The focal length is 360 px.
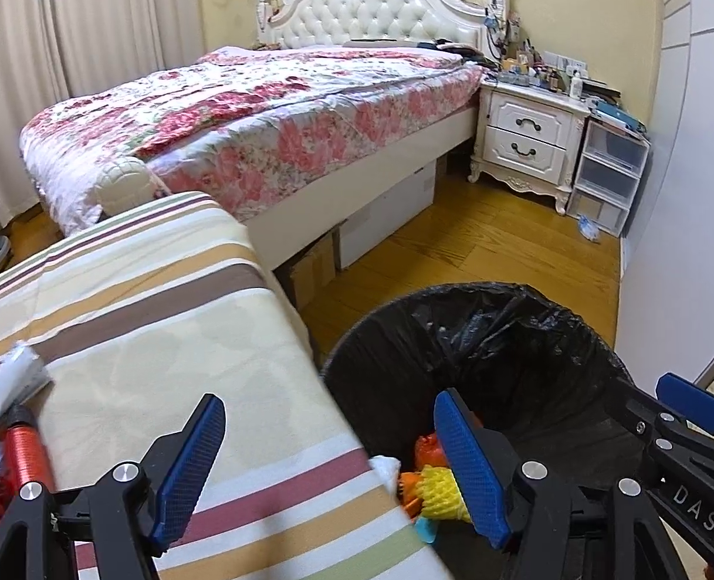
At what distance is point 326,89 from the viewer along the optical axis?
80.2cm

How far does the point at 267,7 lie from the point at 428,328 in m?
2.984

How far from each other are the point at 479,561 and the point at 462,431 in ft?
0.621

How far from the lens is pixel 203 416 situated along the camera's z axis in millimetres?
96

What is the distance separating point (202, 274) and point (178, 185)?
15.64 inches

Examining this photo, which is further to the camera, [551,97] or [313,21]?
[313,21]

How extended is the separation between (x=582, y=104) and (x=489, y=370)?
164.7 centimetres

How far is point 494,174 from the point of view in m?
1.662

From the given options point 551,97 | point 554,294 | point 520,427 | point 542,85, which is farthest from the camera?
point 542,85

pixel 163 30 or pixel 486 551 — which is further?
pixel 163 30

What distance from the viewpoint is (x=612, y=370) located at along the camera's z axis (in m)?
0.249

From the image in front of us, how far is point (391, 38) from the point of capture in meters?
1.802

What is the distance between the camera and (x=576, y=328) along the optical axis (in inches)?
11.14

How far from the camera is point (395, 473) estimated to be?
274mm

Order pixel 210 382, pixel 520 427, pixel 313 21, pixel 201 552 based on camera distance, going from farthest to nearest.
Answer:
pixel 313 21 > pixel 520 427 > pixel 210 382 > pixel 201 552

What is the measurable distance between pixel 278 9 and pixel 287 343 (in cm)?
294.0

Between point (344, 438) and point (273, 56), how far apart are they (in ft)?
7.046

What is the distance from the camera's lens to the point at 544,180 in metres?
1.500

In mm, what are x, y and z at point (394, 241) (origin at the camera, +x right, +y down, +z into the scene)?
(143, -184, 1351)

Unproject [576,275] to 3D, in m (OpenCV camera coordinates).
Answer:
(0.851, -0.064, 1.207)

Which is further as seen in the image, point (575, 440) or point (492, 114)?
point (492, 114)

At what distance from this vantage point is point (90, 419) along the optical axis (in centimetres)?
14.1

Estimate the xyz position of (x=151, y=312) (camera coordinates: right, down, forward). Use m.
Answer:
(-0.129, 0.013, 0.201)
